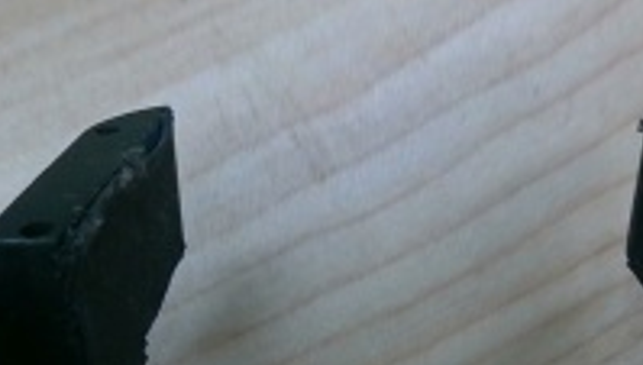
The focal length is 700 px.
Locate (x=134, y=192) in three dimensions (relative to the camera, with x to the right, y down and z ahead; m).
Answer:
(-0.022, 0.001, 0.086)

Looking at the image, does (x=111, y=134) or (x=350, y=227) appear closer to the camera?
(x=111, y=134)

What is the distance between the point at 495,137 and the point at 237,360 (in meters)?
0.059

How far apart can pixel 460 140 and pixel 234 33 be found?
47 mm

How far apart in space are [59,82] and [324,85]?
0.048 m

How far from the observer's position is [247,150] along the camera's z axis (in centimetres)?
12.4

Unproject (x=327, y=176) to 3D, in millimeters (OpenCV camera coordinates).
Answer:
(1, -1, 122)

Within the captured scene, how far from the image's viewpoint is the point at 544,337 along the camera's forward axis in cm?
11.0

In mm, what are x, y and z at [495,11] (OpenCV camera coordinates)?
(34, -34, 136)

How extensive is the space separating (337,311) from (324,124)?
34mm

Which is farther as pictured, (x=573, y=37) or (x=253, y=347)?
(x=573, y=37)

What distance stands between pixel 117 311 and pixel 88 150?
21 millimetres

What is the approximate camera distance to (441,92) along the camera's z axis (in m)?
0.129

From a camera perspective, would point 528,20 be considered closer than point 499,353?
No

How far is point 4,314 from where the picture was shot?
0.072m

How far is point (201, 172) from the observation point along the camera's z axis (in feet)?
0.403

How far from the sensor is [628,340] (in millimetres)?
109

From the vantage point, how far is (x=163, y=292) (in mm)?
103

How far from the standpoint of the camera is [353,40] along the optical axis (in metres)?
0.134

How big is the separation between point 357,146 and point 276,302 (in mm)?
31

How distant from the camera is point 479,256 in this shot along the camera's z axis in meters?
0.116
